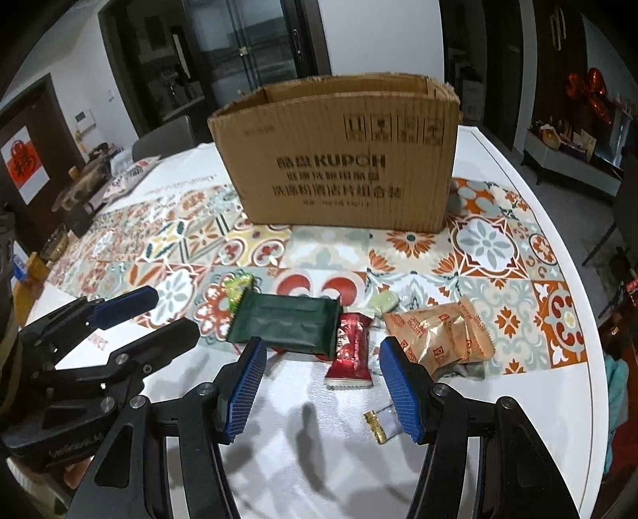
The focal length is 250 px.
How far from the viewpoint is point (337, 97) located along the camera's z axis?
0.15 metres

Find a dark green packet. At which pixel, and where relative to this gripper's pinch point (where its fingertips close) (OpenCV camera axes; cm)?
(287, 323), offset (-2.8, 0.1, 5.7)

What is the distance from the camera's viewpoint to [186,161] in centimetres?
58.3

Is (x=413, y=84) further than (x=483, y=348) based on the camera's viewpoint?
Yes

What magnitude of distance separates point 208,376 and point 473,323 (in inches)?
8.74

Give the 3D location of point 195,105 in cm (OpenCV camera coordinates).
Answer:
(-128.5, -170.6, 180.0)

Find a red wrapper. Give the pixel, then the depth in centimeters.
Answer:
[351, 347], 17.1 centimeters

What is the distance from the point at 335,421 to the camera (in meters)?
0.16

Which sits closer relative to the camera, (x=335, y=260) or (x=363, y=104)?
(x=363, y=104)

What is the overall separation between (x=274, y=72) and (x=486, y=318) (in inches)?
62.10

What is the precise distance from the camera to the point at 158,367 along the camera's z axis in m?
0.10

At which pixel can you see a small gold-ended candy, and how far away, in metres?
(381,423), 0.144 metres

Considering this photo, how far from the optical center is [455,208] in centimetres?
27.2

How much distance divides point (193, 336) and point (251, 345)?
0.130 ft

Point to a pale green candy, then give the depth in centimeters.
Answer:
(383, 302), 20.2 centimeters

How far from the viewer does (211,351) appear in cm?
20.7

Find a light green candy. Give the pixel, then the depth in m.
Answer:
[237, 288], 0.231 m

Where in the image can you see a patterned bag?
(128, 180)

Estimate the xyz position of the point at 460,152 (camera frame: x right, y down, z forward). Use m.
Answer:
(0.260, -0.231, 0.370)

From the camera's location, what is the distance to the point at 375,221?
0.26m

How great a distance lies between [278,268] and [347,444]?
0.593ft

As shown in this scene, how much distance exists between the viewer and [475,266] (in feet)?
0.71

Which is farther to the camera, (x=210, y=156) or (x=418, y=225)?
(x=210, y=156)
